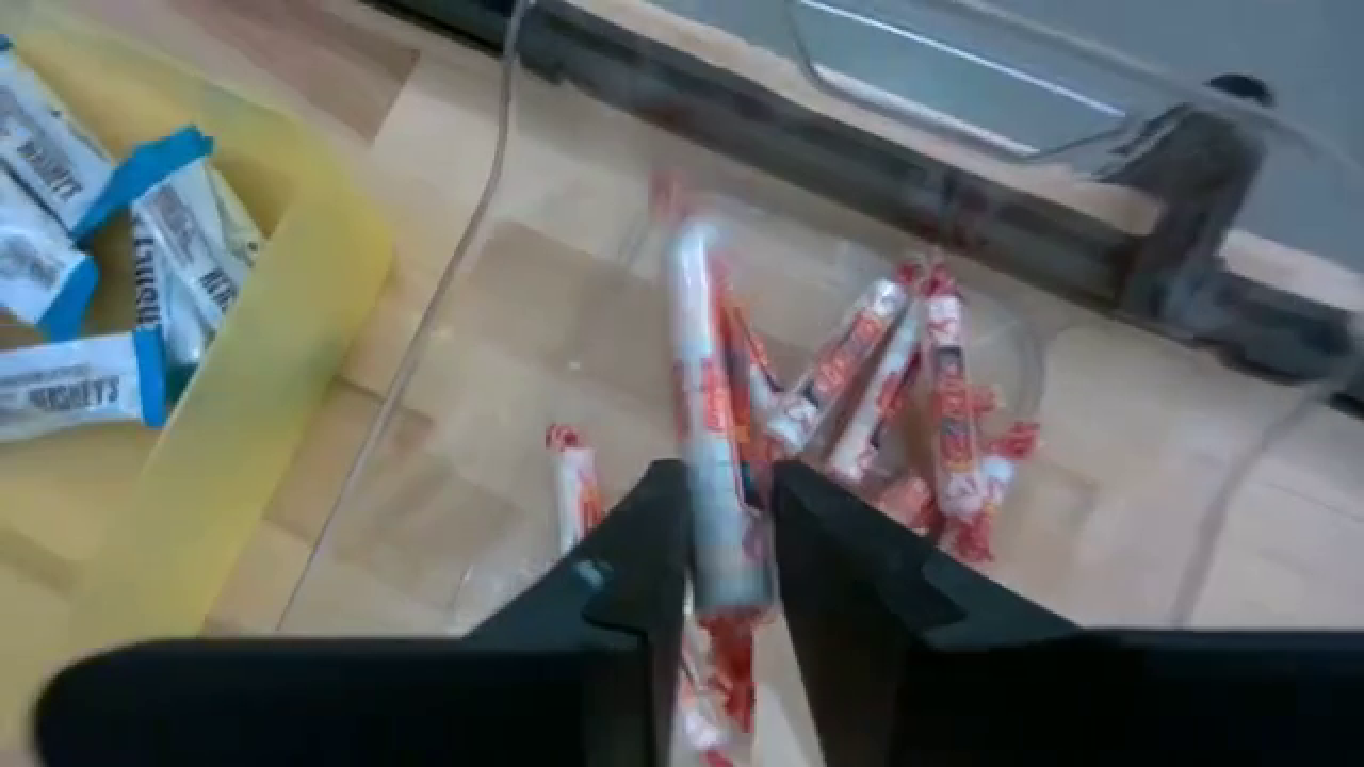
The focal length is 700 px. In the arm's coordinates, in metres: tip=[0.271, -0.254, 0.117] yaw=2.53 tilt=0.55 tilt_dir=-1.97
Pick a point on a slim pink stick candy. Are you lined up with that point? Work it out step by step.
Slim pink stick candy: at (704, 363)
Spot straight below the gripper: (745, 496)
Offset right in the image ≈ -0.006 m
Offset up in the image ≈ 0.022 m
Image right, in the arm's axes = (cos(yaw), sin(yaw)) = (cos(2.53), sin(2.53)) = (-0.819, 0.574)
Image up, in the arm's axes = (-sin(yaw), cos(yaw)) = (-0.574, -0.819)
Move = offset right * image right + offset up * image up = -0.006 * (-0.819, 0.574) + 0.022 * (-0.574, -0.819) = (-0.008, -0.021) m
Target = tip + move = (0.271, -0.254) + (-0.008, -0.021) = (0.263, -0.275) m
Length of the move = sqrt((-0.008)^2 + (-0.021)^2) = 0.022 m
Lined up (within 0.02 m)? 0.022 >= 0.02, so no
